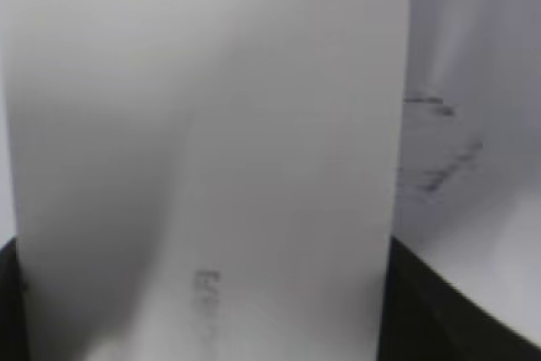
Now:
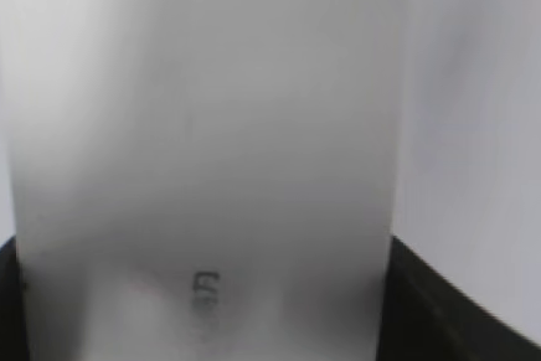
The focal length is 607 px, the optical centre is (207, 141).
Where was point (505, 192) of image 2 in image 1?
out of view
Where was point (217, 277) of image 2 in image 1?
moved
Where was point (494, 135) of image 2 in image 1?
out of view
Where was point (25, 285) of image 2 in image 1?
on the gripper
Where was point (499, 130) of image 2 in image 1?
out of view
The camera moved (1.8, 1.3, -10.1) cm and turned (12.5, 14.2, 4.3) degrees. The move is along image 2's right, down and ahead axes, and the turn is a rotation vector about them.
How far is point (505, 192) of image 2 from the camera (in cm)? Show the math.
Match in image 1: out of view, so can't triangulate
Estimated depth ≈ 23.6 cm
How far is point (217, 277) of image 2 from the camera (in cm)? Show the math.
Match in image 1: it moved, so can't triangulate
Estimated depth ≈ 10.8 cm
